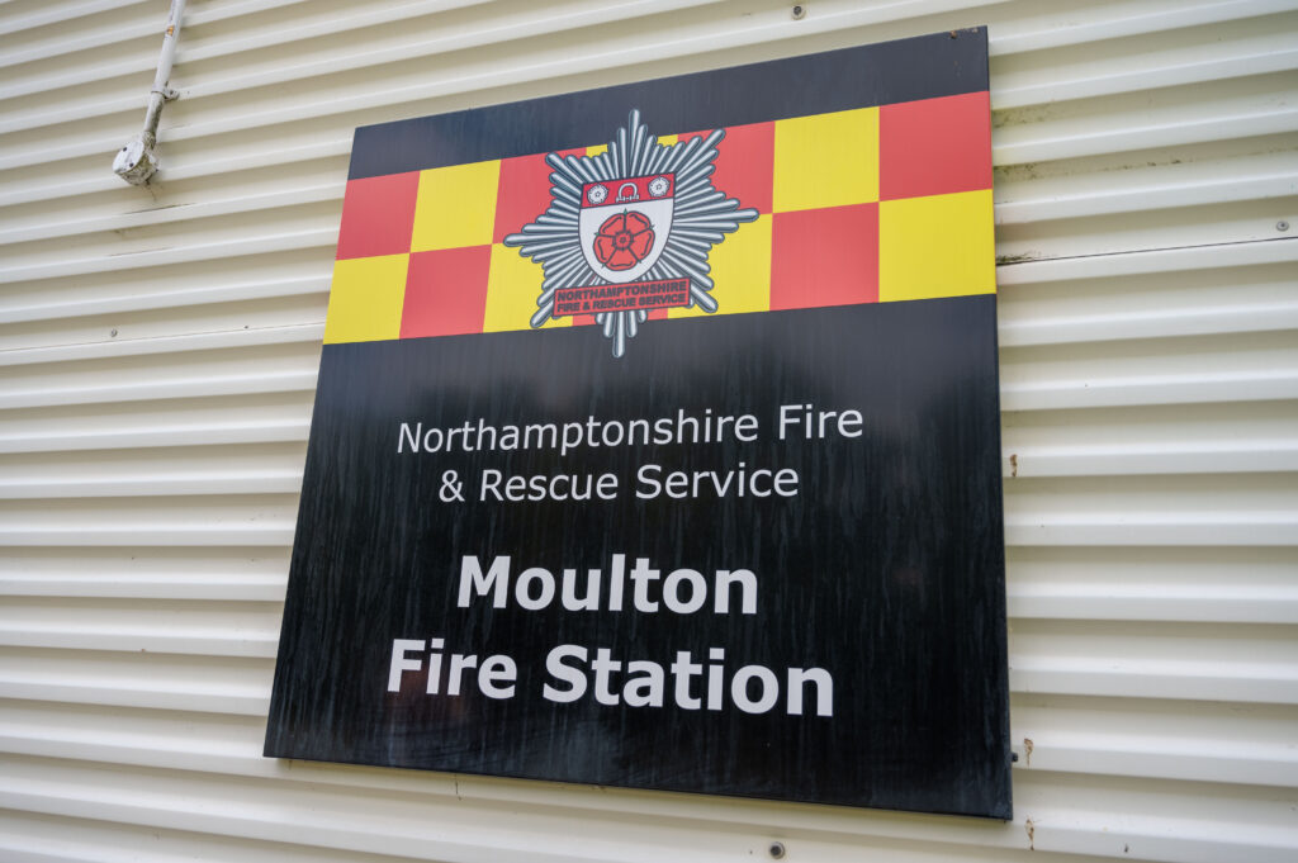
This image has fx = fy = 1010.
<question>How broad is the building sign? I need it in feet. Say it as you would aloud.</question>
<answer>Four feet.</answer>
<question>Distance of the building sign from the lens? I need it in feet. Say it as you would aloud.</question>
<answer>Five feet.</answer>
